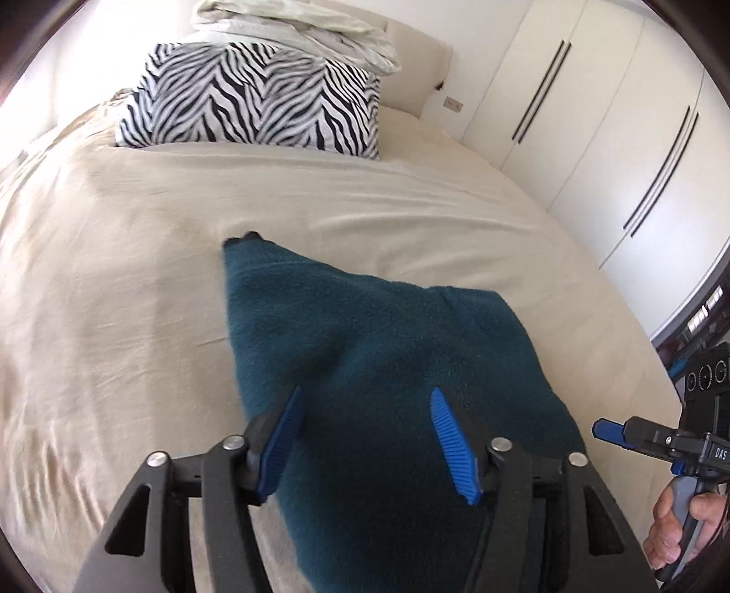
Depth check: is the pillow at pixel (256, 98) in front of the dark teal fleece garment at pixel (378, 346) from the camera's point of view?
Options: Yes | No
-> No
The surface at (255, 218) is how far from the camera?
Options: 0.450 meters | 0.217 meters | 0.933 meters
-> 0.217 meters
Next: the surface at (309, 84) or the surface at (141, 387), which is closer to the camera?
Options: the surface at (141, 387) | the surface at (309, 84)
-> the surface at (141, 387)
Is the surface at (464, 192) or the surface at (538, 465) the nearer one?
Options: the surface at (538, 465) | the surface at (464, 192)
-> the surface at (538, 465)
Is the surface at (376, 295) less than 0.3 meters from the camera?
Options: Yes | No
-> Yes
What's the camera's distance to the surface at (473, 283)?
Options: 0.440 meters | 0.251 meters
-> 0.251 meters
